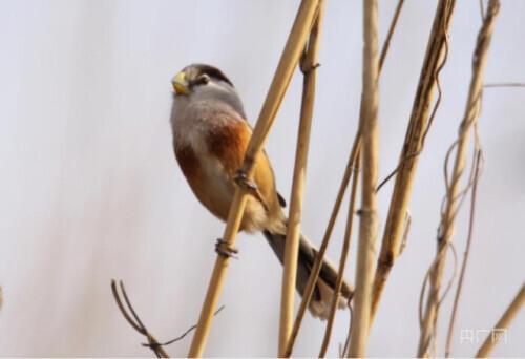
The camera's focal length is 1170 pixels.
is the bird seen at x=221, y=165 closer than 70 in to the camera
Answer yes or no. Yes
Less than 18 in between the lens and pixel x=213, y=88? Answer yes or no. No
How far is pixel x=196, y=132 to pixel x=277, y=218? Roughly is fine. It comes to 3 in.
